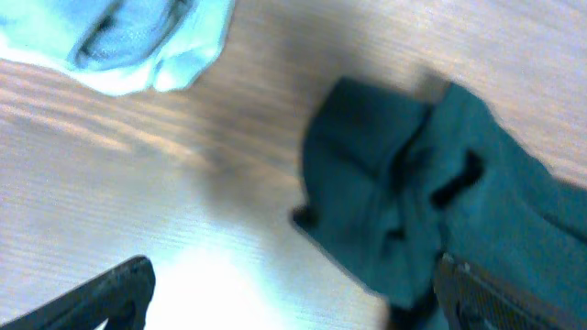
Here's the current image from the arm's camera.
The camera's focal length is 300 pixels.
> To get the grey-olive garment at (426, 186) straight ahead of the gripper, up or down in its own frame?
Move down.
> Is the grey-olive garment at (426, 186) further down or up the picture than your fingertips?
The grey-olive garment at (426, 186) is further up in the picture.
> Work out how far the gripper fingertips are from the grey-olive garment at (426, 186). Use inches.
I estimate 6.6 in.
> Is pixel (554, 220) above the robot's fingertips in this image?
Yes.
